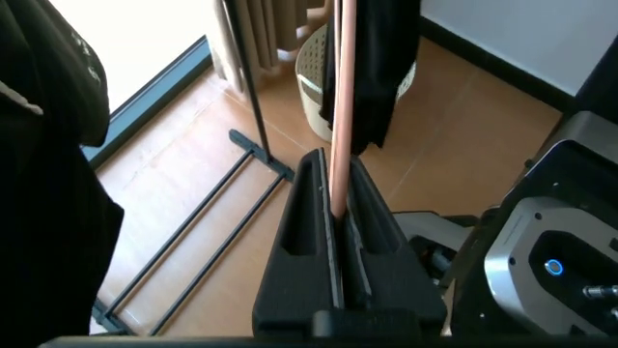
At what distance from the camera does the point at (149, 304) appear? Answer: About 1082 millimeters
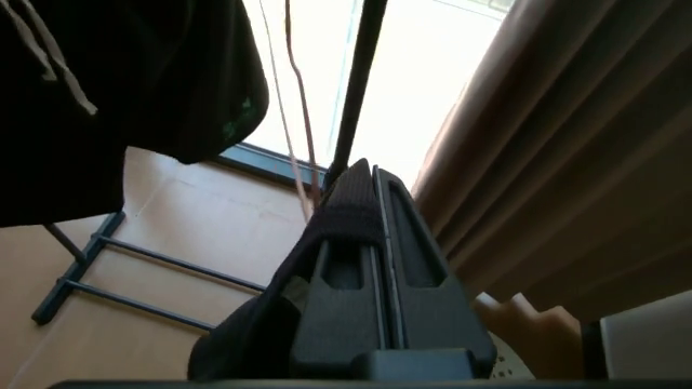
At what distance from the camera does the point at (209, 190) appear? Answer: About 1334 millimeters
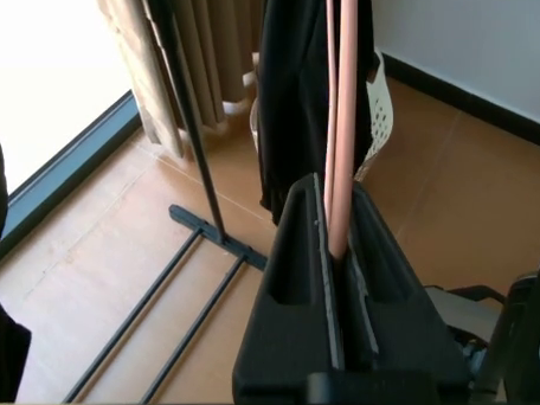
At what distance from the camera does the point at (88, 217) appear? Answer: About 1290 millimeters
